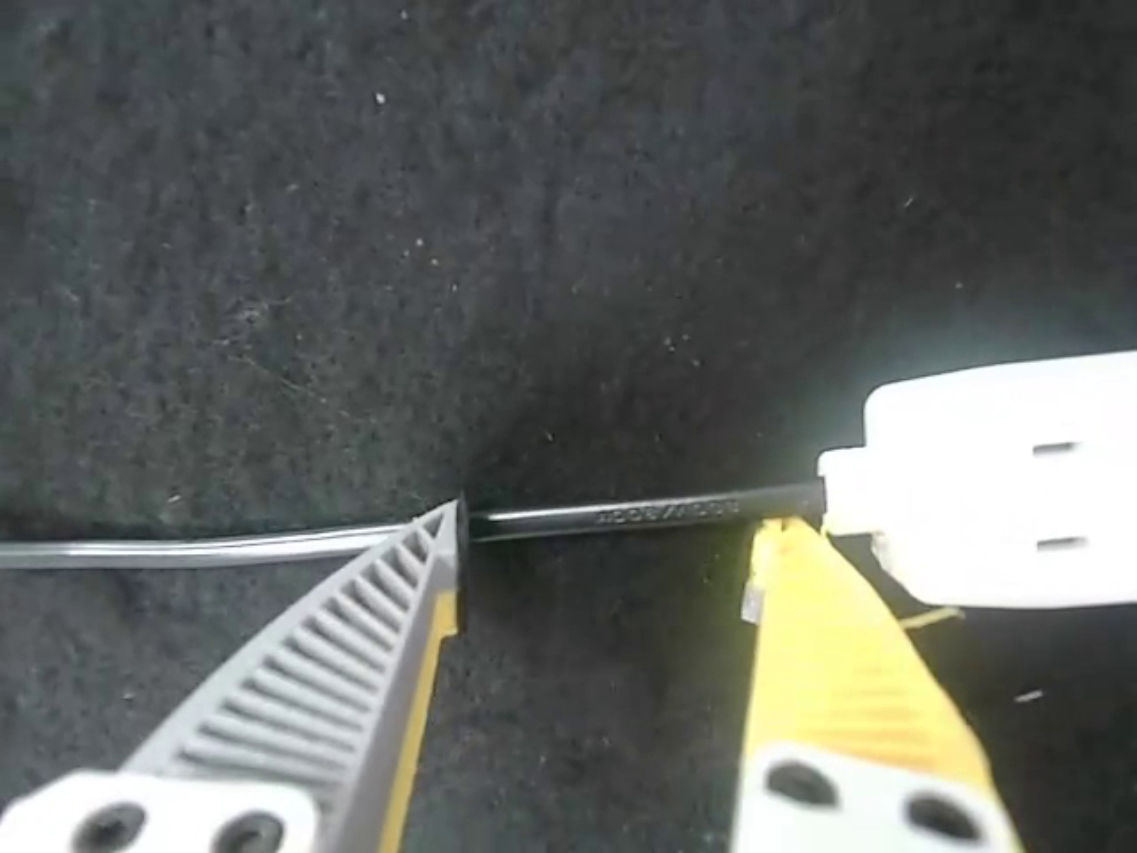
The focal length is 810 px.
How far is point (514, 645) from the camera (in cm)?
12.6
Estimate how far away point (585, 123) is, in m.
0.113
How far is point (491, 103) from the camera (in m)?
0.114
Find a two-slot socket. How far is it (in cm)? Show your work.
Location: (993, 480)
Edges: (977, 368), (977, 606)
Apparent size = 606 - 368 = 238 px
Actual size: about 3.0 cm
Depth = focal length * actual size / apparent size = 810 * 3.0 / 238 = 10.2 cm
